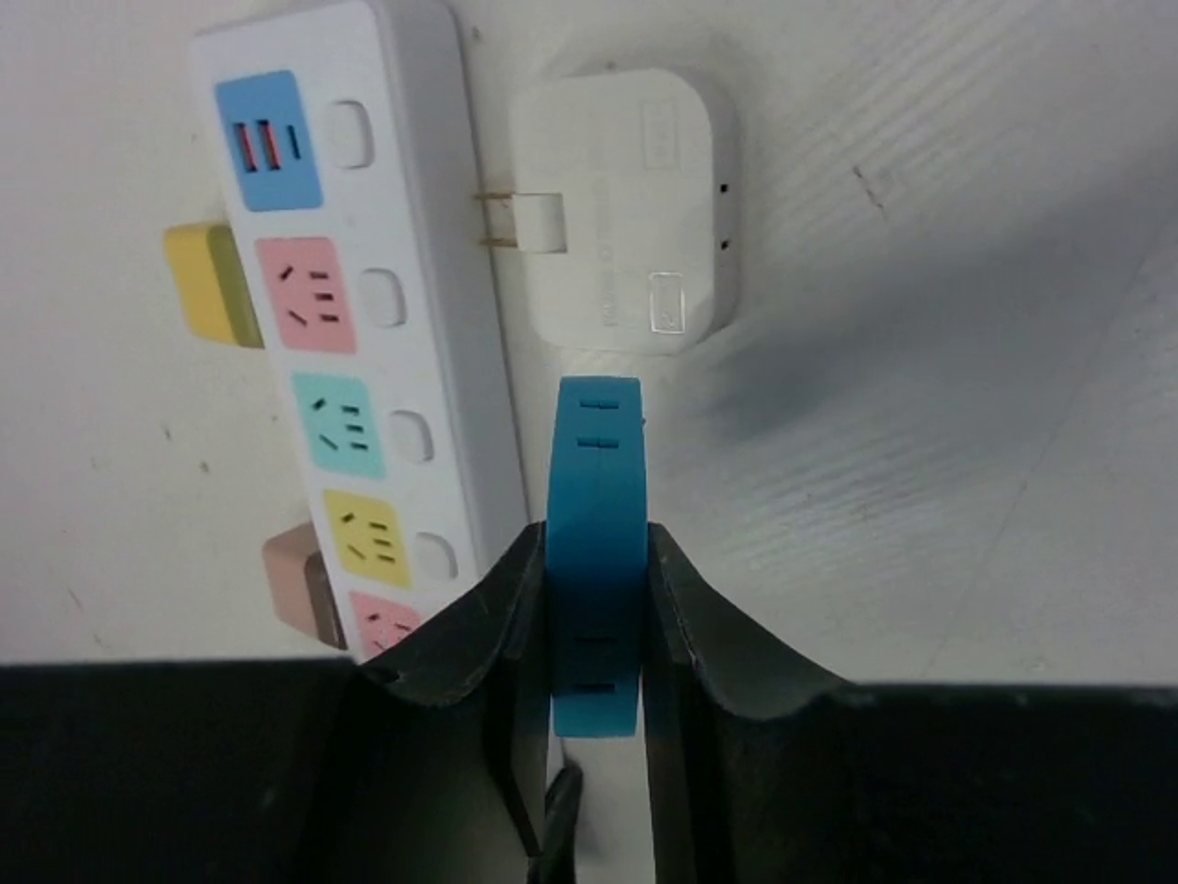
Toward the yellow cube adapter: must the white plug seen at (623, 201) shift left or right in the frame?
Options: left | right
left
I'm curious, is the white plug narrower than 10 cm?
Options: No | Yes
Yes
